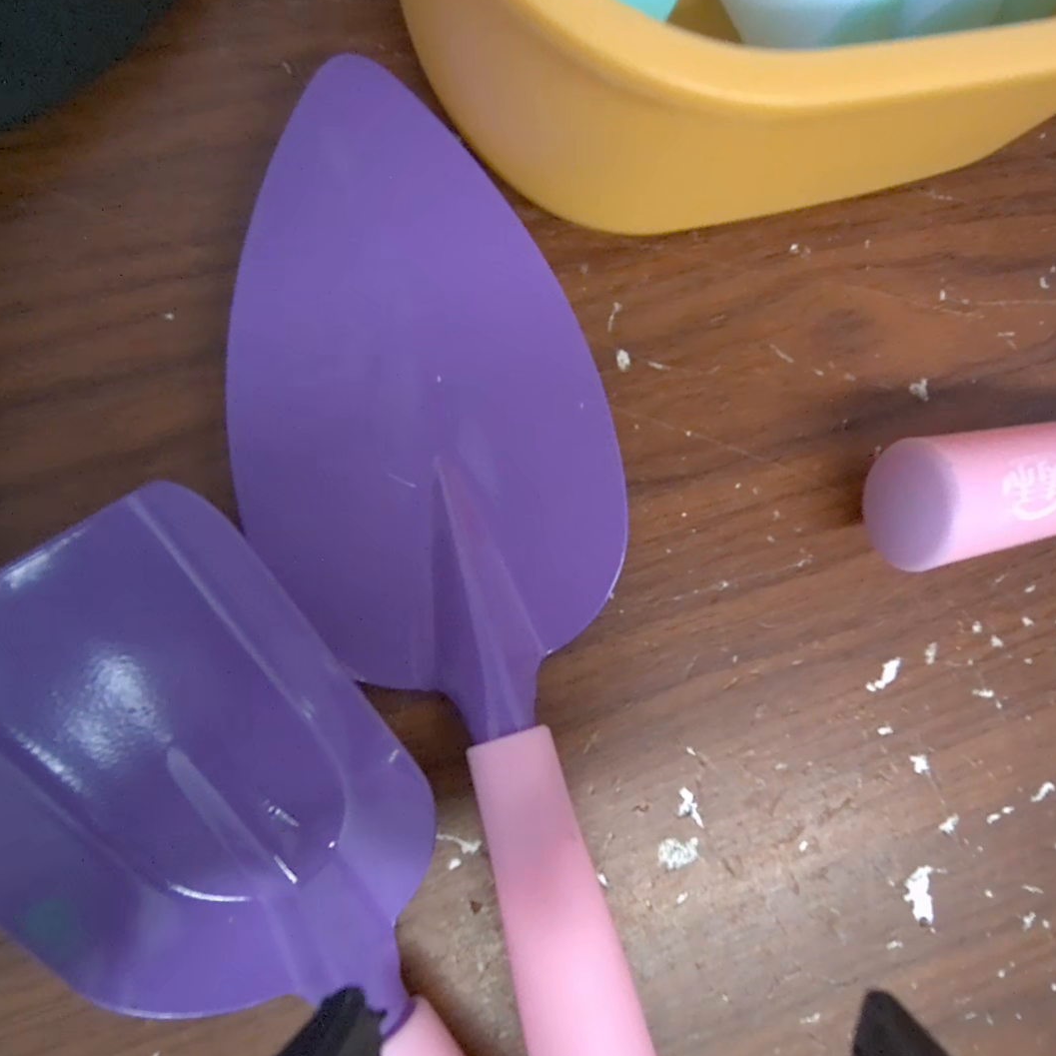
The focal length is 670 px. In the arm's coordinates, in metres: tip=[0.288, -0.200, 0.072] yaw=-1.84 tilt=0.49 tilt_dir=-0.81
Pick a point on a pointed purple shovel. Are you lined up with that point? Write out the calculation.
Pointed purple shovel: at (428, 473)
Where the gripper would land: (560, 898)
Gap right in the picture ≈ -0.023 m
Gap up in the picture ≈ 0.075 m
Picture right, in the arm's axes = (cos(yaw), sin(yaw)) = (cos(-1.84), sin(-1.84)) = (-0.266, -0.964)
Picture up, in the arm's axes = (-sin(yaw), cos(yaw)) = (0.964, -0.266)
Move = gap right · picture right + gap up · picture up = -0.023 · (-0.266, -0.964) + 0.075 · (0.964, -0.266) = (0.078, 0.002) m
New position = tip + move = (0.288, -0.200) + (0.078, 0.002) = (0.366, -0.198) m
Distance to move = √(0.078² + 0.002²) = 0.078 m
Lined up (within 0.02 m)? 0.078 ≥ 0.02, so no
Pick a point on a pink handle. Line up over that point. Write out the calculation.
Pink handle: at (587, 1038)
Where the gripper would land: (560, 898)
Gap right in the picture ≈ 0.004 m
Gap up in the picture ≈ -0.022 m
Picture right, in the arm's axes = (cos(yaw), sin(yaw)) = (cos(-1.84), sin(-1.84)) = (-0.266, -0.964)
Picture up, in the arm's axes = (-sin(yaw), cos(yaw)) = (0.964, -0.266)
Move = gap right · picture right + gap up · picture up = 0.004 · (-0.266, -0.964) + (-0.022) · (0.964, -0.266) = (-0.022, 0.002) m
New position = tip + move = (0.288, -0.200) + (-0.022, 0.002) = (0.266, -0.198) m
Distance to move = √((-0.022)² + 0.002²) = 0.022 m
Lined up before the move (within 0.02 m)? 0.022 ≥ 0.02, so no
